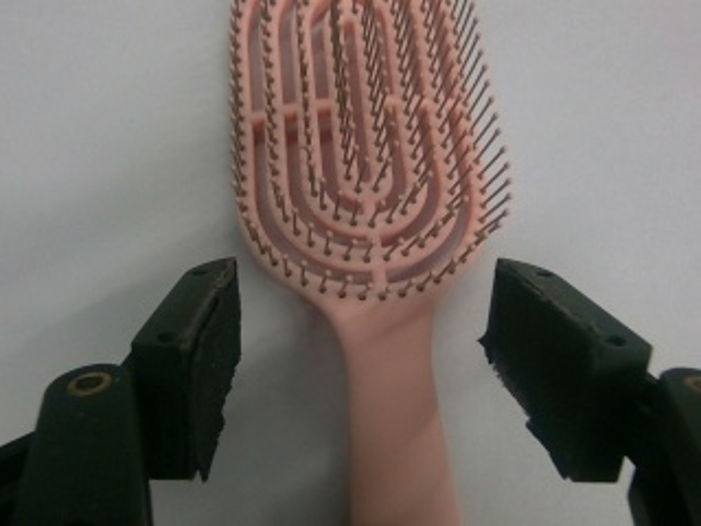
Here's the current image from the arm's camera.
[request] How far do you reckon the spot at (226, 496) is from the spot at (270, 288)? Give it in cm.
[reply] 5.7
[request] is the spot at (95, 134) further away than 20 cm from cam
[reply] no
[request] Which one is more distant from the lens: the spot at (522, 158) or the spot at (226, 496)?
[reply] spot at (522, 158)
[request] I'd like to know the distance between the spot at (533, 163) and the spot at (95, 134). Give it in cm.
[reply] 13.8
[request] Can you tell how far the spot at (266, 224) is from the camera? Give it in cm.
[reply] 13.2
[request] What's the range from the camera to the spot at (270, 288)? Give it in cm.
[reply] 13.8
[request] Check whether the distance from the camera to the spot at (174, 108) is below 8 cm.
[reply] no
